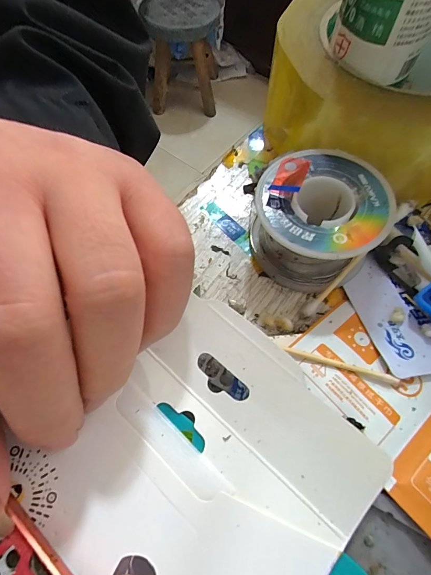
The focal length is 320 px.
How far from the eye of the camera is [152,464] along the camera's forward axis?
10.3 centimetres

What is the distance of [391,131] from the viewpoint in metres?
0.136

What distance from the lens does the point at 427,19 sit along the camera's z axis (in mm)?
130

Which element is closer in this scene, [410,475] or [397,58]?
[410,475]

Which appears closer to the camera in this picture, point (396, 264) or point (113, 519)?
point (113, 519)

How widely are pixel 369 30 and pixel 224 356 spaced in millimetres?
144

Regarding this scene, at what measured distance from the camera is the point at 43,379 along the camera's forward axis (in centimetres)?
7.1

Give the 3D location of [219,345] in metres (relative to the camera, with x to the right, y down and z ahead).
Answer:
(0.001, 0.021, 0.113)

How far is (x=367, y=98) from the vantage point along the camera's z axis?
135 mm

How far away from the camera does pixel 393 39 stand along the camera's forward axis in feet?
0.436

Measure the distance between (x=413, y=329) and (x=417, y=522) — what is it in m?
0.068

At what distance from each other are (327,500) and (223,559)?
3.6 cm

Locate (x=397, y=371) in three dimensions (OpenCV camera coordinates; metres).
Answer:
(0.070, 0.032, 0.121)

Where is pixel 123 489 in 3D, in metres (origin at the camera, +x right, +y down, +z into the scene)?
(-0.030, 0.065, 0.100)

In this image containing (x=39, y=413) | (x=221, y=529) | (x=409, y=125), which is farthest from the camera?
(x=409, y=125)

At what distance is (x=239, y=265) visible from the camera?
15.3cm

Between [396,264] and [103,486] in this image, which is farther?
[396,264]

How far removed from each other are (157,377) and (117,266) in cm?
5.7

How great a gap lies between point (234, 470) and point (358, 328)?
7.6 cm

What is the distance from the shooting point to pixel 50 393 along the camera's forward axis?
0.074 metres

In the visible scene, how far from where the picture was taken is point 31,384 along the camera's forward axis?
70mm

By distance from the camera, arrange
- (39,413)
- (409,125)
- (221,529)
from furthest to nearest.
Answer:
(409,125)
(221,529)
(39,413)

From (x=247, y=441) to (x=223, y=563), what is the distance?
3.4cm
